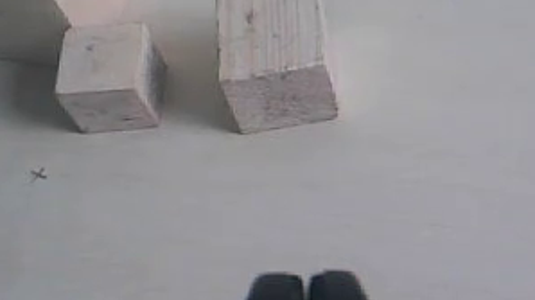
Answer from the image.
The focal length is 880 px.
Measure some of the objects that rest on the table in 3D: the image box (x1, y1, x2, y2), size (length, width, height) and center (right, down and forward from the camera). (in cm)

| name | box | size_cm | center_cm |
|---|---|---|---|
| wooden block | [56, 23, 165, 133] | [4.3, 3.9, 3.9] | [-7.3, -3.3, 43.8] |

